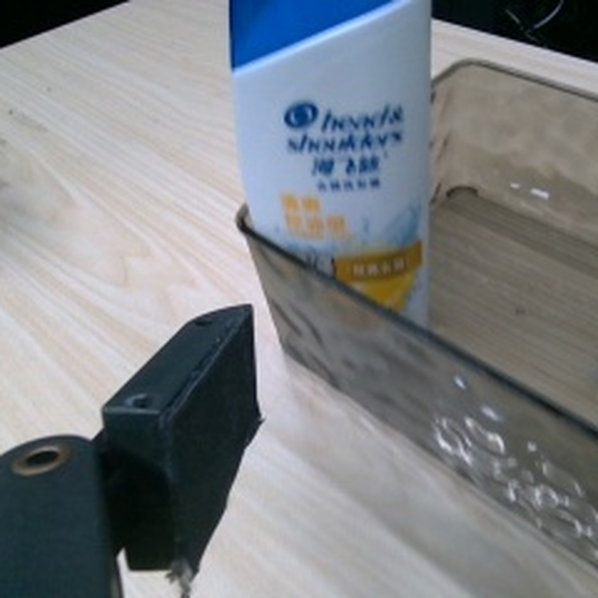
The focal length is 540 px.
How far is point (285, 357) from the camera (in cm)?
24.6
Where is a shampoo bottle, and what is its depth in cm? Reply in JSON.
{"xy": [335, 138], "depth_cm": 15.4}
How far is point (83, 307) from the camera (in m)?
0.271
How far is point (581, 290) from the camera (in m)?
0.264
